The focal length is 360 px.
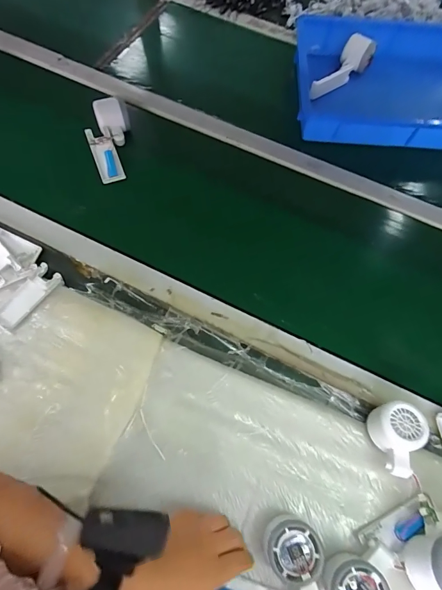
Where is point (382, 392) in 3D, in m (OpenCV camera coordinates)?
(0.224, 0.136, 0.497)

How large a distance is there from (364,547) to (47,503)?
0.344m

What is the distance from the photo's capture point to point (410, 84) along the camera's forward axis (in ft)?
2.680

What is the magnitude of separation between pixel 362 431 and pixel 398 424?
58 mm

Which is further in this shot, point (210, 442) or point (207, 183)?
point (207, 183)

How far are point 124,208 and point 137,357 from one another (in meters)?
0.306

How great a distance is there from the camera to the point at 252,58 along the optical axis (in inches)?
33.55

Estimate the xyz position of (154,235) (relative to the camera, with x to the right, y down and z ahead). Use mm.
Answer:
(-136, -120, 728)

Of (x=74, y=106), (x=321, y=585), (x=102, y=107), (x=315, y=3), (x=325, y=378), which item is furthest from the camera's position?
(x=315, y=3)

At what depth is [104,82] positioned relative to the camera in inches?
28.56

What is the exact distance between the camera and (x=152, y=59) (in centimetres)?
83.4

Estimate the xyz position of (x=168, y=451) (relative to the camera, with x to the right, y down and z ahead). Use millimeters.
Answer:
(-66, 197, 453)

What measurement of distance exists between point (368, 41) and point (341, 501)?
836mm

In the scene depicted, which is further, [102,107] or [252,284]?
[252,284]

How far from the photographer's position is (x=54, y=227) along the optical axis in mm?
573

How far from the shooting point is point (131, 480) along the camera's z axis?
432mm

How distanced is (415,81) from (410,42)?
79 millimetres

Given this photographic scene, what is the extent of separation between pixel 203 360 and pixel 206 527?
0.200 meters

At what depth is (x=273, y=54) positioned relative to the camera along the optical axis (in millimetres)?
844

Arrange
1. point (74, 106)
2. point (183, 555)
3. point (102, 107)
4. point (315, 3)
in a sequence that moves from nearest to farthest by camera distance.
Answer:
point (183, 555) < point (102, 107) < point (74, 106) < point (315, 3)

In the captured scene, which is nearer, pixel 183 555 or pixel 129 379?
pixel 183 555

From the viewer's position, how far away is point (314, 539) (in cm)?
38.6

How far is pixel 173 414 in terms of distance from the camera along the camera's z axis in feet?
1.546
